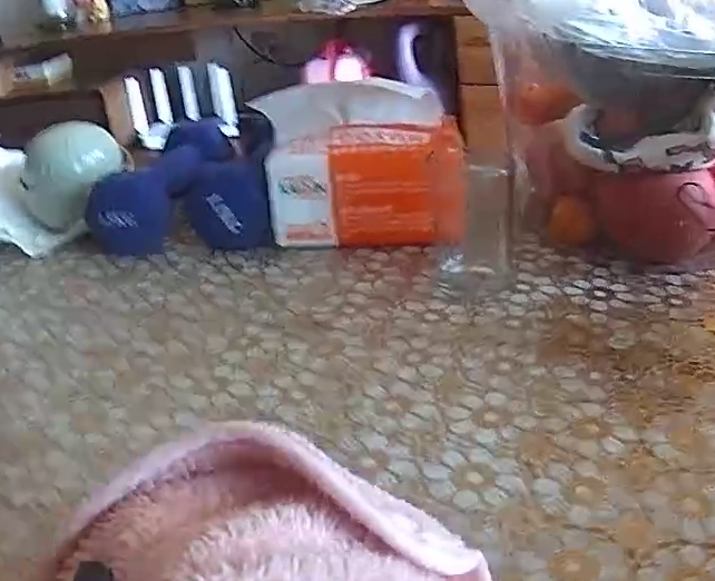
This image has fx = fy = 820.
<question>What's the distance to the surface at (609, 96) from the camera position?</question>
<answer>480 mm</answer>
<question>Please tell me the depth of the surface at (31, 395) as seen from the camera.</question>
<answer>422 mm</answer>
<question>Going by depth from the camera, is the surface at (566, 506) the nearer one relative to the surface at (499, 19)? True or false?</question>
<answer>True</answer>
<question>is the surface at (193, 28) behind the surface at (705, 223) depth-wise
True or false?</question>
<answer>True</answer>
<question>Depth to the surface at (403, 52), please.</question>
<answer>1687 mm</answer>
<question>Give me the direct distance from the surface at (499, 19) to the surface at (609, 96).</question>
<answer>81 mm</answer>
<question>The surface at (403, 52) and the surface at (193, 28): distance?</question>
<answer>477 mm</answer>
